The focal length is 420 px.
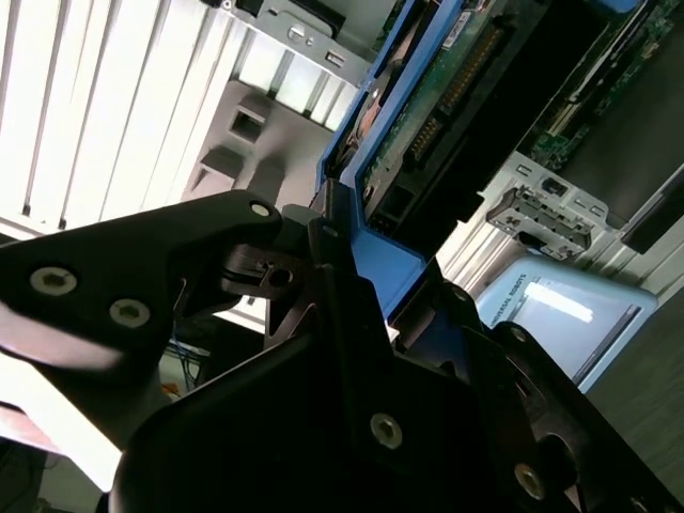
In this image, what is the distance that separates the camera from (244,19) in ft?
0.800

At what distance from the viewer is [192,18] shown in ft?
1.276

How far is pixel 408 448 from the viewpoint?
0.212 ft

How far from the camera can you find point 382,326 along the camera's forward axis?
8.7 centimetres

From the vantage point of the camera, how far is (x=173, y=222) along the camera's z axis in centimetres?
9.0

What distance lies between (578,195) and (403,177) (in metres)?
0.227

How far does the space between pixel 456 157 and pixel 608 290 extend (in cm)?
49.9

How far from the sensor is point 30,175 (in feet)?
1.515

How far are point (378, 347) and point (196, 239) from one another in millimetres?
44

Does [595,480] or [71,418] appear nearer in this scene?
[71,418]

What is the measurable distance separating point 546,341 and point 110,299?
58.6 cm

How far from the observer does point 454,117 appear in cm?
12.1

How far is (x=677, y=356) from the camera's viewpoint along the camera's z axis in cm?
177.5

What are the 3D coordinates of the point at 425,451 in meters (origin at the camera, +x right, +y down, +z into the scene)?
(0.014, 0.033, 0.069)

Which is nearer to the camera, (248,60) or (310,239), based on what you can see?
(310,239)

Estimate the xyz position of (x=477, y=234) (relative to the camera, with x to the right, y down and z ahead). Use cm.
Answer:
(16.3, -2.3, 50.6)

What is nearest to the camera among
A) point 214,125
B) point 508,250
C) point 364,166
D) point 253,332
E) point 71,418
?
point 71,418

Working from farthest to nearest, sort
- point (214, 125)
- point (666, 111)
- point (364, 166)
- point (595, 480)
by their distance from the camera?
point (214, 125) → point (666, 111) → point (364, 166) → point (595, 480)

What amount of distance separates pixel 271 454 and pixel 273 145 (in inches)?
16.29

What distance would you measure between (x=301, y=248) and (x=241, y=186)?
14.66 inches

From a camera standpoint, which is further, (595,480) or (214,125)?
(214,125)

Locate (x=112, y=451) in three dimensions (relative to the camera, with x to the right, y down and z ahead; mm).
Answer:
(-33, 29, 61)

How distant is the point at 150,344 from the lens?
0.214 ft
